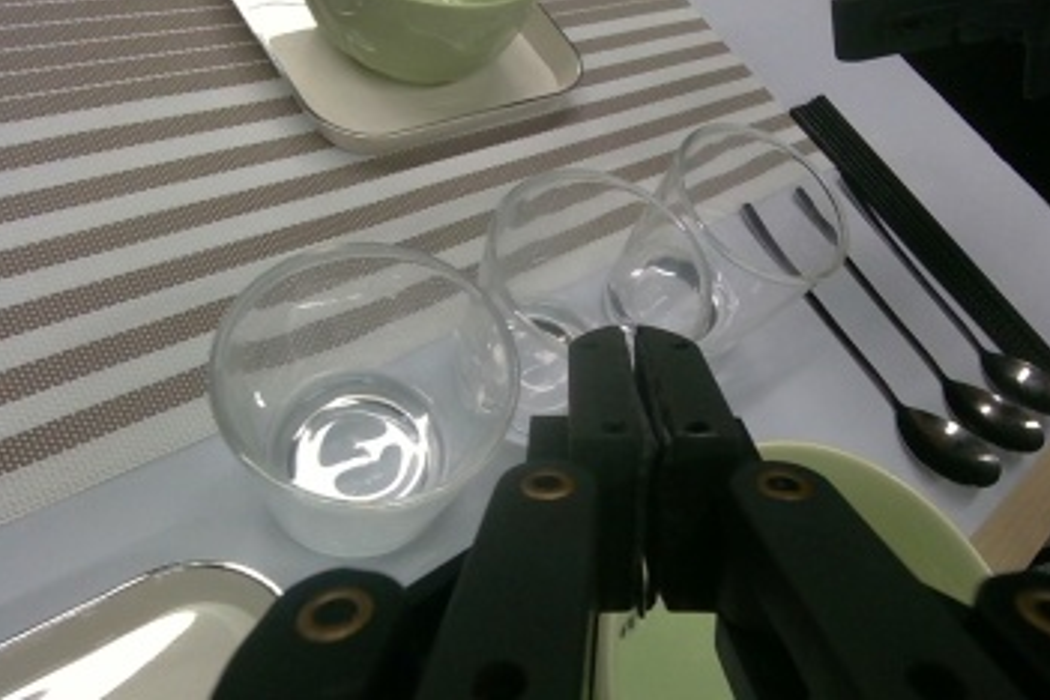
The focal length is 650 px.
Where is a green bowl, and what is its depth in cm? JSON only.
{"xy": [423, 31], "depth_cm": 26.7}
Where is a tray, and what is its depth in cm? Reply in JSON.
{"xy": [378, 115], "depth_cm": 30.5}
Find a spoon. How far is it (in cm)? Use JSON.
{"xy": [940, 444], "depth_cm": 31.4}
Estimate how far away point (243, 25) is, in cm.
30.8
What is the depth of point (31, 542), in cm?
18.9
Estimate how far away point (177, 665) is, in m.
0.18
